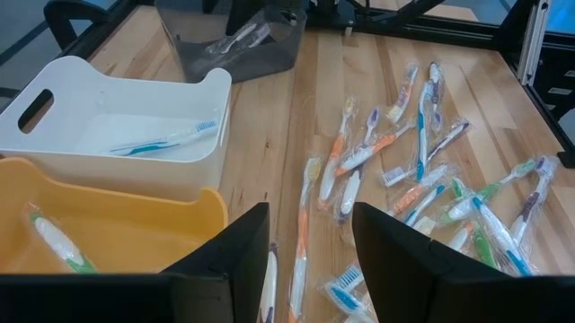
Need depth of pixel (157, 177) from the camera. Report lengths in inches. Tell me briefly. Pixel (157, 177) is at a depth of 10.0 in.
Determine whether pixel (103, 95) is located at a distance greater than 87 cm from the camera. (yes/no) no
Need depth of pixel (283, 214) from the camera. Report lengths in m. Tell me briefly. Pixel (283, 214) is at a depth of 0.309 m.
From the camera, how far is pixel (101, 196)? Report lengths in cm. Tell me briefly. The camera is separated from pixel (101, 196) by 25.2 cm.
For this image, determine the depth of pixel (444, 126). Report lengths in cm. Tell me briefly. Relative to the camera, pixel (444, 126) sits at a depth of 41.8 cm.
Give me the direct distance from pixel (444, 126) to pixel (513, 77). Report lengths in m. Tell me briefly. The distance of pixel (444, 126) from pixel (513, 77) is about 0.231 m.
